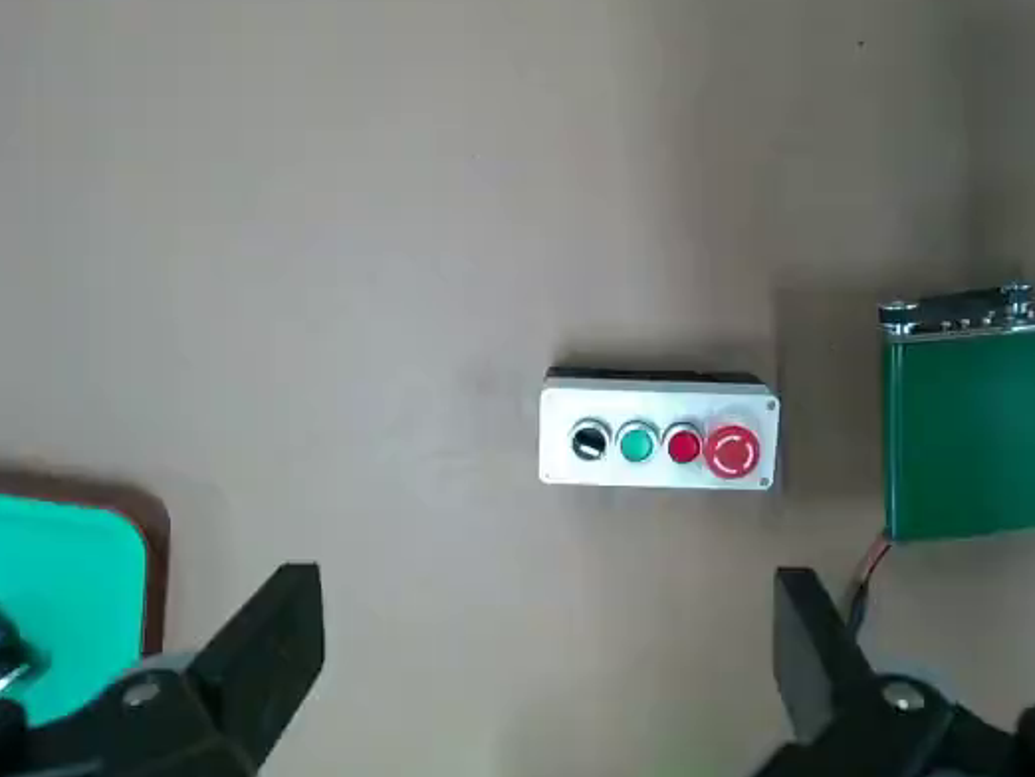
What distance separates the red button located at (x=734, y=452) from the control box located at (x=627, y=429)?
A: 76 mm B: 35 mm C: 164 mm D: 16 mm
A: 76 mm
Is the control box small enough across to fit a 40 mm opening?
A: No B: Yes
A: No
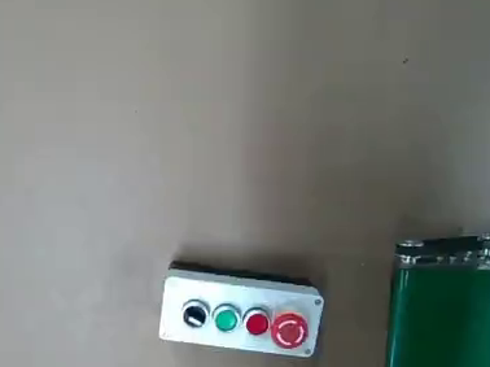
What distance separates the red button located at (x=288, y=331) from the control box located at (x=217, y=309)?
A: 314 mm B: 156 mm C: 77 mm D: 634 mm
C: 77 mm
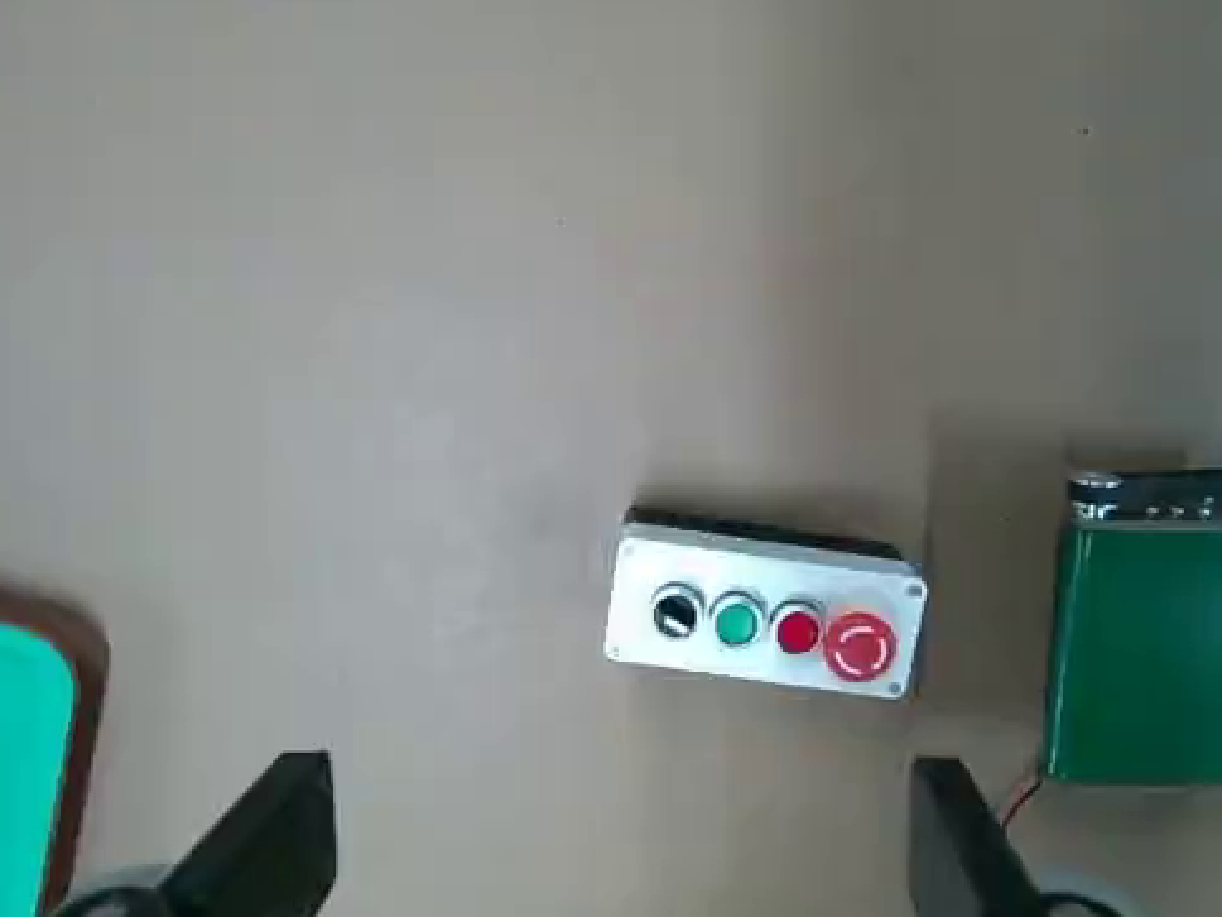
What distance separates the red button located at (x=859, y=653) from the control box located at (x=718, y=597)?
A: 37 mm B: 17 mm C: 80 mm D: 8 mm
C: 80 mm
